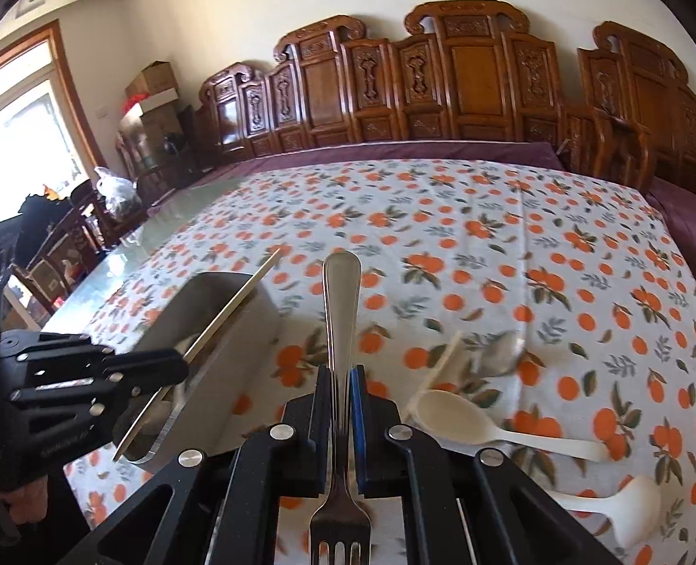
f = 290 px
Roughly how far is the spot at (165, 460) from the spot at (313, 224) in the actual scene?
37.4 centimetres

Tell me if the spot at (252, 259) is farther away than the spot at (356, 264). Write 1 for yes and 0 for no.
1

what depth is the spot at (134, 223) at
150.5 centimetres

The spot at (313, 224) — depth?
44.8 centimetres

Guess how far the spot at (578, 295) is from the lens.
23.0 centimetres

which one is more distant the spot at (165, 460) or the spot at (487, 459)
The spot at (165, 460)

dist the spot at (578, 295) to the spot at (356, 264)?
24.4 centimetres

